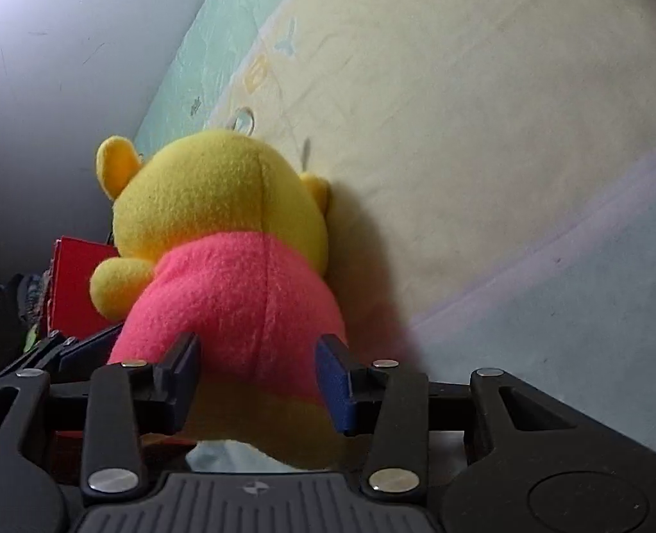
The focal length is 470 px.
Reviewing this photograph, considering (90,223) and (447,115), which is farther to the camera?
(90,223)

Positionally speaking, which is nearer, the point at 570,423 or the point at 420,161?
the point at 570,423

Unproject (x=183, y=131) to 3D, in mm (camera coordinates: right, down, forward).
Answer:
(-173, -164, 544)

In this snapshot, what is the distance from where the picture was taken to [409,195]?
0.728 ft

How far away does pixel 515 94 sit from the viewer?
0.175 meters

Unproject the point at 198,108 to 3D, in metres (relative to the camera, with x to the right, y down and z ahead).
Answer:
(-0.146, -0.180, 0.512)

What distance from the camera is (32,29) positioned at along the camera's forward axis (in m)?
0.545

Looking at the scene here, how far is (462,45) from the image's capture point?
7.92 inches

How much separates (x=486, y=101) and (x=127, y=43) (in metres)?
0.624

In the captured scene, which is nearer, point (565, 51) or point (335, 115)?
point (565, 51)

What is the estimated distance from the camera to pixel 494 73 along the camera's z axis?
7.28 inches

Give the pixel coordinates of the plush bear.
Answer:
[230,271]

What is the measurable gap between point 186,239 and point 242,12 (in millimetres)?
364

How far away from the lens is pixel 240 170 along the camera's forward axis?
19.5cm

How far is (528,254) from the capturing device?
0.166 m

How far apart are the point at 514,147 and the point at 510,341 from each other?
74mm

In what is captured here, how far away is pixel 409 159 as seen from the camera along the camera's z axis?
22.5 centimetres

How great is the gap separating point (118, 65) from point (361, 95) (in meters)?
0.560
